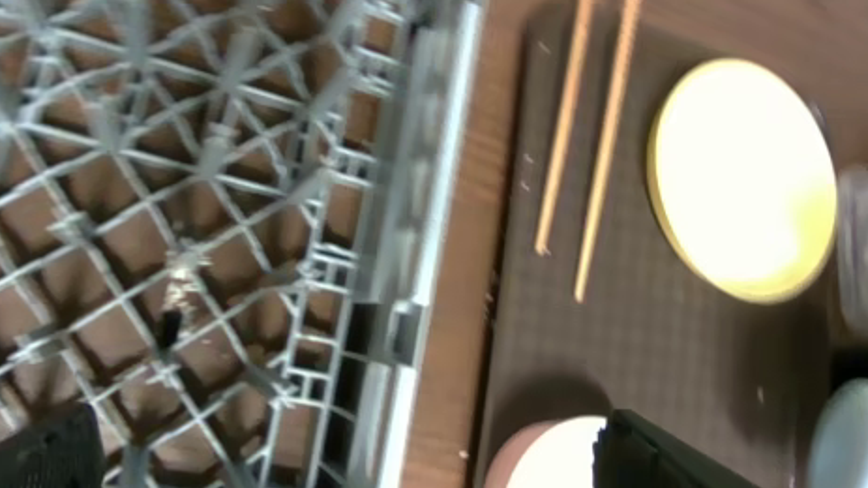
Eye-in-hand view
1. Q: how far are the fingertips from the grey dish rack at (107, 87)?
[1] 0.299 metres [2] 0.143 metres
1
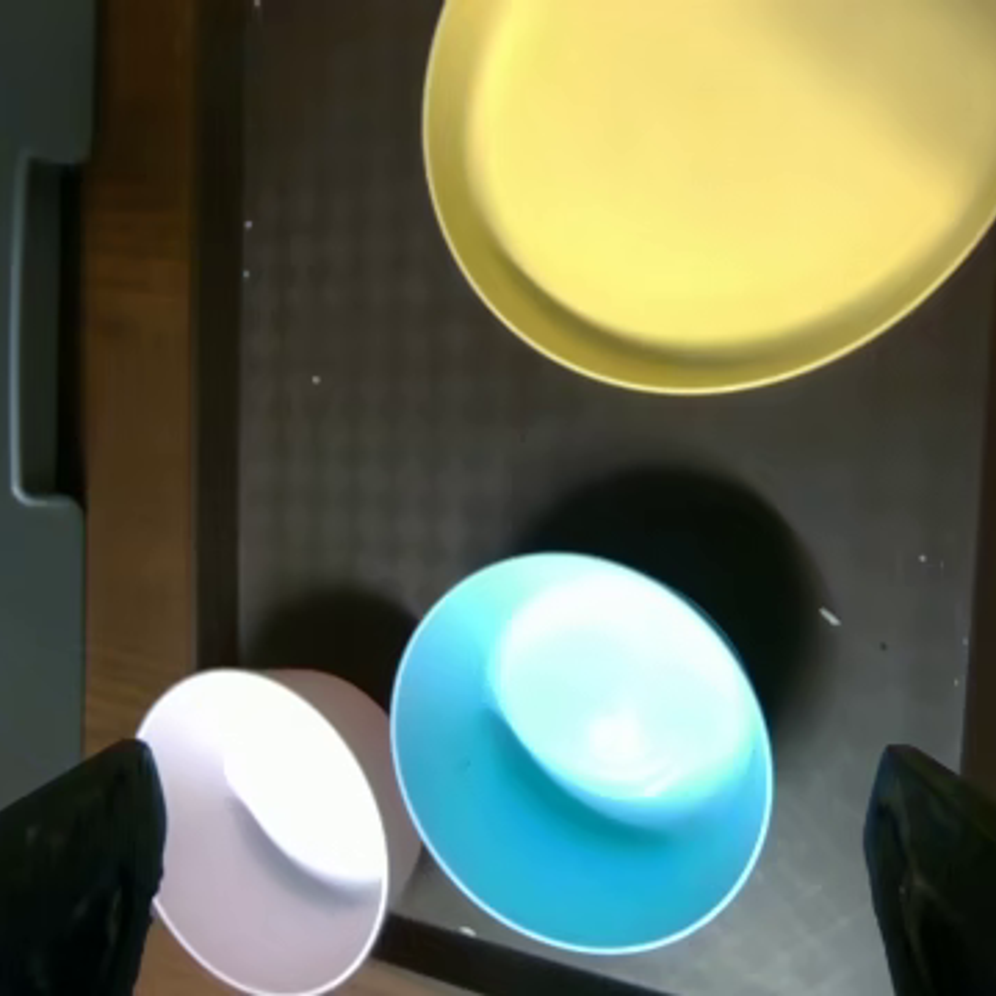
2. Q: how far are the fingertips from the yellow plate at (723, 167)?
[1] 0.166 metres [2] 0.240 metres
2
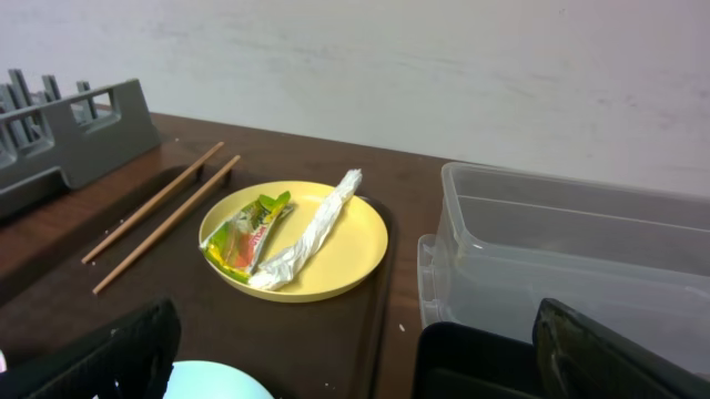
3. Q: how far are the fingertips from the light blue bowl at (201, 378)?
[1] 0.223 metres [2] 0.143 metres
2
